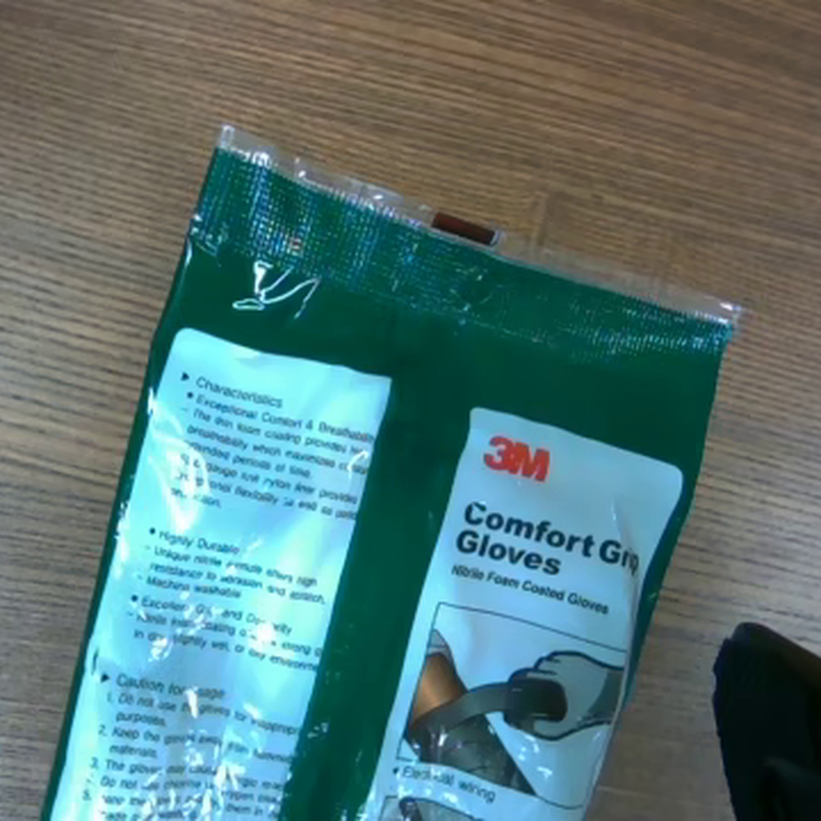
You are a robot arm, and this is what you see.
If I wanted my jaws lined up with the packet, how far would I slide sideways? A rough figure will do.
Roughly 20 millimeters right.
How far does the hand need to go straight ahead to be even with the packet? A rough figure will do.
About 81 millimeters, forward only.
